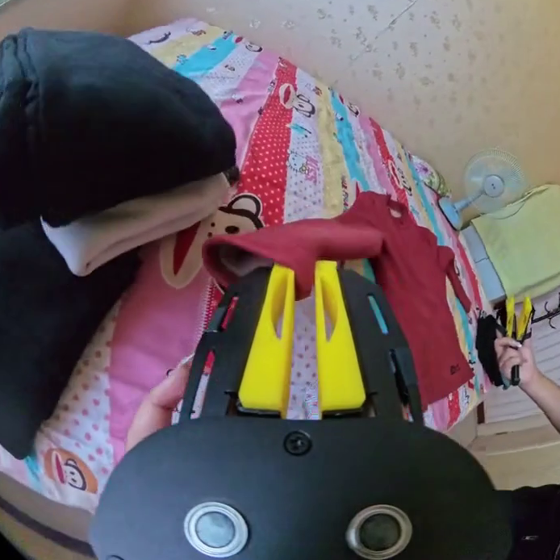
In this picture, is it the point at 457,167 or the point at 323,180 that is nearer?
the point at 323,180

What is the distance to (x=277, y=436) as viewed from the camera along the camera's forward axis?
5.0 centimetres

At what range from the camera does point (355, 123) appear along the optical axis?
100.4cm

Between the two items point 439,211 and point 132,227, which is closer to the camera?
point 132,227

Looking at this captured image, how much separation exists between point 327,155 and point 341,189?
5.73 inches

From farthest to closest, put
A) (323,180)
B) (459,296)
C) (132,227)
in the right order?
1. (459,296)
2. (323,180)
3. (132,227)

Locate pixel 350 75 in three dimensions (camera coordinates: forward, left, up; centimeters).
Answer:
(94.4, -37.3, 118.1)

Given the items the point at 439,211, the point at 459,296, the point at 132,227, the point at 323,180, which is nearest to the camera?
the point at 132,227

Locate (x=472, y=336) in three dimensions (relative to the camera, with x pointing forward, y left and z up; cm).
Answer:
(79.4, -87.4, -28.0)

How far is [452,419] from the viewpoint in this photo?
1.569 ft

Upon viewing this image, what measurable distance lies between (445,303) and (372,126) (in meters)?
1.125

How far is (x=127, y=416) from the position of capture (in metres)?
0.216

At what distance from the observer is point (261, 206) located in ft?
1.422

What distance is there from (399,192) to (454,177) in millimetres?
1155

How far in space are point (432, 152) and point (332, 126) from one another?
1094 mm

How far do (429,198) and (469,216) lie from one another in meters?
1.262

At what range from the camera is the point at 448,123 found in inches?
41.61

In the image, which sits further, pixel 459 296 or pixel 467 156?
pixel 467 156

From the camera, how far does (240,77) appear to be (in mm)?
628

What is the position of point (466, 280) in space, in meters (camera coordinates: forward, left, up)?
(0.986, -1.021, -0.016)

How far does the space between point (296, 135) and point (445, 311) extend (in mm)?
776

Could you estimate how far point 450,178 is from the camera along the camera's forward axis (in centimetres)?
146.2

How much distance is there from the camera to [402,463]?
0.132 ft
